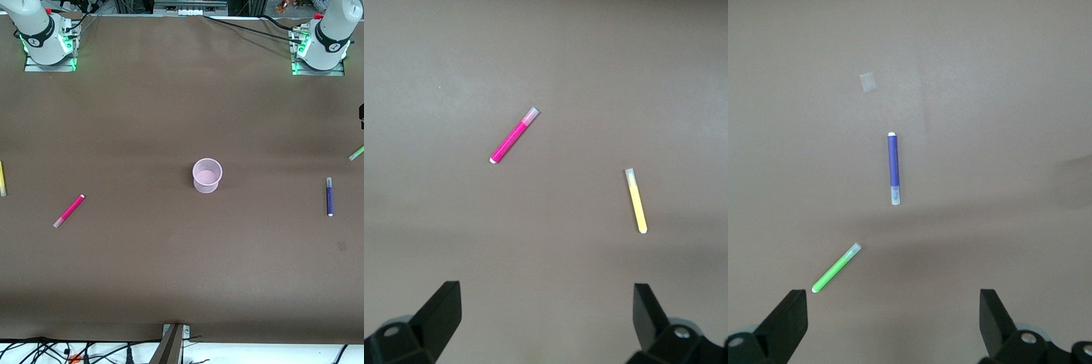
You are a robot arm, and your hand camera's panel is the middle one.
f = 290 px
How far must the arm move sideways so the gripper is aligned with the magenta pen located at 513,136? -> My estimate is 0.092 meters left.
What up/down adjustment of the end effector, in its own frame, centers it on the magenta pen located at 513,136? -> Should be 0.103 meters up.
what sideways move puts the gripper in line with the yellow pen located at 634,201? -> Roughly 0.143 meters right.
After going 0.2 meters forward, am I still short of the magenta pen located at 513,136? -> yes
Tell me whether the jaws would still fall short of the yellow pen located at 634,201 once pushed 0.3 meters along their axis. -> yes
